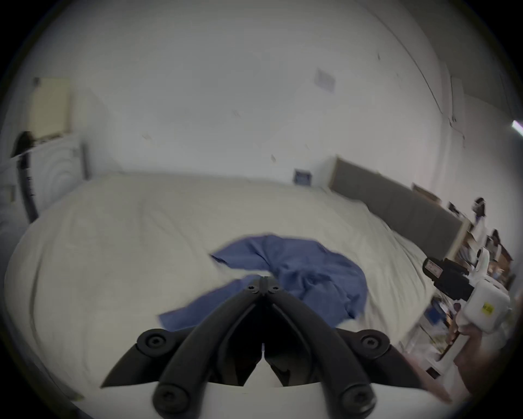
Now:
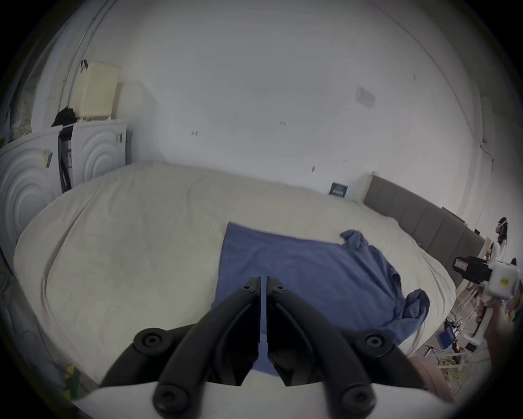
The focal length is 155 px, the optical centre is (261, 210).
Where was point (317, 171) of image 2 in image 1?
[276, 160]
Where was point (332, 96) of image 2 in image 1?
[289, 82]
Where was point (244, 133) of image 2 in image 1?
[198, 130]
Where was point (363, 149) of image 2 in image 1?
[325, 134]
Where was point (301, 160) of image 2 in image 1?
[260, 151]
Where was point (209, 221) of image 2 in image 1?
[163, 235]
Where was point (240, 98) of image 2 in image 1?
[192, 93]
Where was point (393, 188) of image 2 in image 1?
[359, 171]
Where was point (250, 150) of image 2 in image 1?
[206, 146]
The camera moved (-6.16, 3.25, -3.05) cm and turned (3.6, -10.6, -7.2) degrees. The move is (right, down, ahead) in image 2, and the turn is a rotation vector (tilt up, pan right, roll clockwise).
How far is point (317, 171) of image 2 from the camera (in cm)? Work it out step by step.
Same point in image 1: (276, 160)
Lens distortion: small
Corrected for the turn = (276, 160) rotated by (-3.6, 10.6, 7.2) degrees = (311, 173)
Parallax in x = 311 - 317 = -6 px, too small to triangulate
Depth ≈ 128.1 cm
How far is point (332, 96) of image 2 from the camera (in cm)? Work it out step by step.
Same point in image 1: (289, 82)
Lens distortion: too large to triangulate
Depth ≈ 98.8 cm
